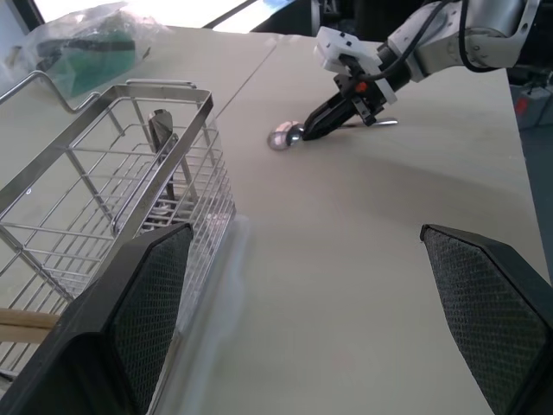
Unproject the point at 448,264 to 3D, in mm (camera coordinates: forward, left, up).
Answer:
(89, -45, -14)

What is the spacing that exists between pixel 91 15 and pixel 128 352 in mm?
667

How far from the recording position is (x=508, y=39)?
29.8cm

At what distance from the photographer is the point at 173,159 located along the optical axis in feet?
0.66

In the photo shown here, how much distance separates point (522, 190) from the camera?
0.35m

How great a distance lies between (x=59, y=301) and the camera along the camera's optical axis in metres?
0.26

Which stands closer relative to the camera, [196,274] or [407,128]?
[196,274]

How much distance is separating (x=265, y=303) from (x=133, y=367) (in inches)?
8.62

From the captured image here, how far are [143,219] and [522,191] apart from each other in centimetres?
36.3

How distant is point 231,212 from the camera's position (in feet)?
1.05

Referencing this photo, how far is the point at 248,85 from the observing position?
527 millimetres

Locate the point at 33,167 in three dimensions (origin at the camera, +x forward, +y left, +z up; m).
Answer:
(0.203, 0.145, 0.026)

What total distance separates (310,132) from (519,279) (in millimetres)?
362

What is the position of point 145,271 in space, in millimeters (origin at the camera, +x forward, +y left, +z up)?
(69, 26, -12)

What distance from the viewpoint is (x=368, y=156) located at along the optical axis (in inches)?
15.48

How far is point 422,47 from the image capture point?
1.110 feet

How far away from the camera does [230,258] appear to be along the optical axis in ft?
1.00

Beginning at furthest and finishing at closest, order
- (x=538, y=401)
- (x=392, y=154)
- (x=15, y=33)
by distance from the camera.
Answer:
(x=15, y=33) > (x=392, y=154) > (x=538, y=401)

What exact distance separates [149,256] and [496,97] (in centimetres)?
54.9

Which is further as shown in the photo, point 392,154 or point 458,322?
point 392,154

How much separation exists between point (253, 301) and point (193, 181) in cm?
11.2

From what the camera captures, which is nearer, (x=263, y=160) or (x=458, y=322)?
(x=458, y=322)

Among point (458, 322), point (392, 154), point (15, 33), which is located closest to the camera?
point (458, 322)
